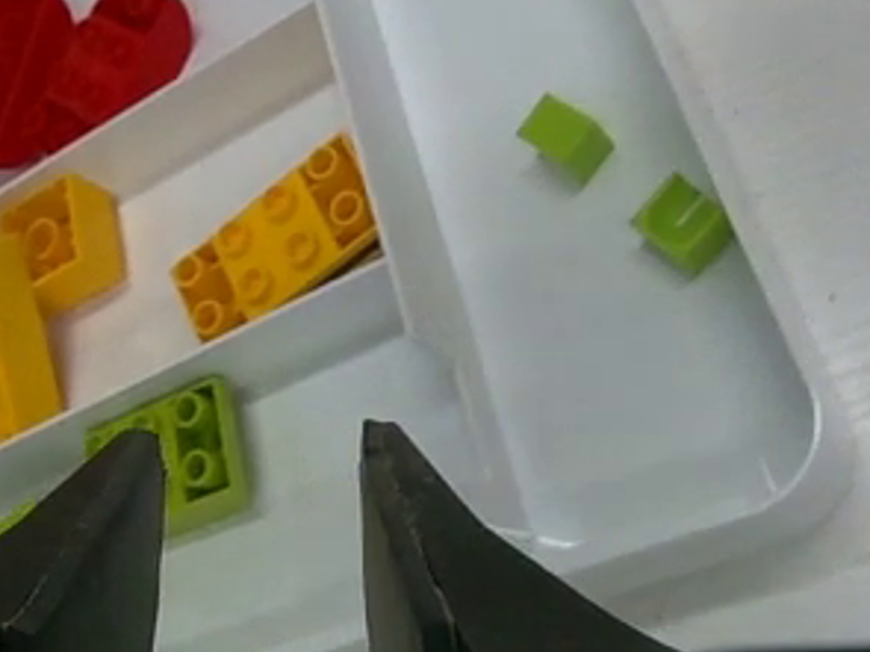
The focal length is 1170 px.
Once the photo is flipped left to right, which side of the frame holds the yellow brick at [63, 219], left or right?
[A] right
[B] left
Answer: A
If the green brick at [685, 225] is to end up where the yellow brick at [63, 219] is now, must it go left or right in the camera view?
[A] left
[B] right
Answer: A
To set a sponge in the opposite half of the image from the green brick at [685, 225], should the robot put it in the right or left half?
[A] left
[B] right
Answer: A
